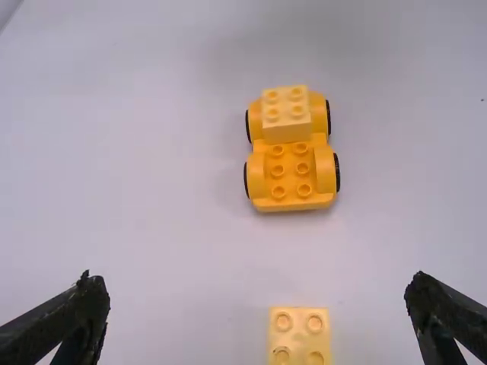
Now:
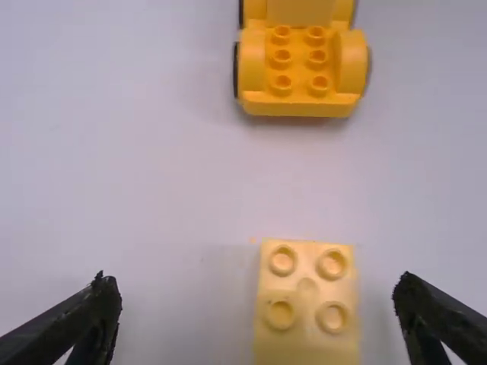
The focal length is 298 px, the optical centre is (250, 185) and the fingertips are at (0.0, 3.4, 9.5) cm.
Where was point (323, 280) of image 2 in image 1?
[308, 334]
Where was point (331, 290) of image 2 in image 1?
[314, 341]
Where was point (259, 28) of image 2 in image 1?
[261, 148]
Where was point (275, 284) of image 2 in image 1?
[278, 338]
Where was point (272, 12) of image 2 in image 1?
[268, 137]
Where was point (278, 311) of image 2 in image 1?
[280, 357]
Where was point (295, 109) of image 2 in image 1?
[290, 208]
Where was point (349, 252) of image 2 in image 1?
[326, 313]
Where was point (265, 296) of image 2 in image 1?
[271, 347]
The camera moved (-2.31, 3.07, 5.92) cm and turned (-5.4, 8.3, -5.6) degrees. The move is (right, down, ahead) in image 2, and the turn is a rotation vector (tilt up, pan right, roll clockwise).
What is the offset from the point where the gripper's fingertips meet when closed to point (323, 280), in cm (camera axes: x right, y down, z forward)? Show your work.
Match in image 1: (308, 334)
Lens distortion: small
Without the rotation = (308, 334) rotated by (5.4, -8.3, 5.6) degrees = (250, 301)
Shift in x = 250 - 323 = -73 px
Pixels from centre = 250 - 250 = 0 px
Depth = (focal length * move right - pixels from centre * move ahead) / shift = (298 * (-2.31) - 0 * 5.92) / (-73) = (-688.38 - 0) / (-73) = -688.38 / (-73) = 9.4 cm
Right of the camera = (x - centre x) * depth / focal length = (323 - 250) * 9.4 / 298 = 2.3 cm
Down from the camera = (y - centre y) * depth / focal length = (280 - 185) * 9.4 / 298 = 3.0 cm
From the fingertips = (right, down, depth) - fingertips = (2.3, 3.0, 9.4) - (0.0, 3.4, 9.5) = (2.3, -0.4, -0.1) cm
Would closing now pinch that exact spot? maybe
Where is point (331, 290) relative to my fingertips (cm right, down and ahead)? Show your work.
Match in image 1: (314, 341)
Lens distortion: small
Without the rotation = (314, 341) rotated by (5.4, -8.3, 5.6) degrees = (255, 308)
Shift in x = 255 - 331 = -76 px
Pixels from centre = 255 - 250 = 5 px
Depth = (focal length * move right - pixels from centre * move ahead) / shift = (298 * (-2.31) - 5 * 5.92) / (-76) = (-688.38 - 29.6) / (-76) = -717.98 / (-76) = 9.4 cm
Right of the camera = (x - centre x) * depth / focal length = (331 - 250) * 9.4 / 298 = 2.6 cm
Down from the camera = (y - centre y) * depth / focal length = (290 - 185) * 9.4 / 298 = 3.3 cm
From the fingertips = (right, down, depth) - fingertips = (2.6, 3.3, 9.4) - (0.0, 3.4, 9.5) = (2.6, -0.1, -0.1) cm
Would closing now pinch that exact spot? maybe
